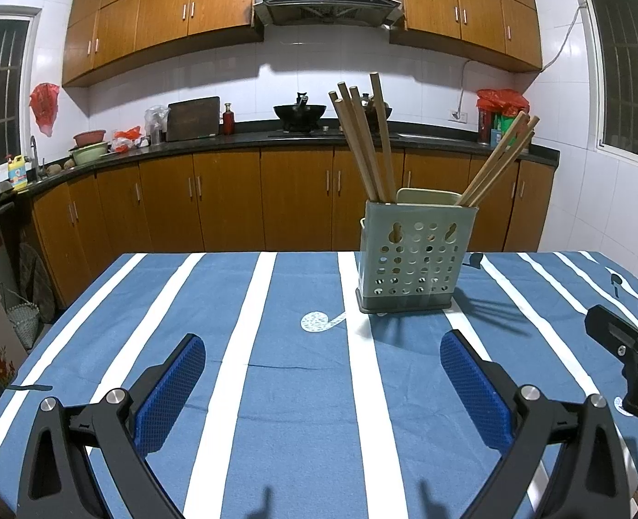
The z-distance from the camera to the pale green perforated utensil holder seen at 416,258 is 1.0 ft.
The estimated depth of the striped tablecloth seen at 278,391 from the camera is 0.8 ft.
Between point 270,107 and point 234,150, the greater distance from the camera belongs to point 270,107.
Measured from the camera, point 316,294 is 1.3 ft away.
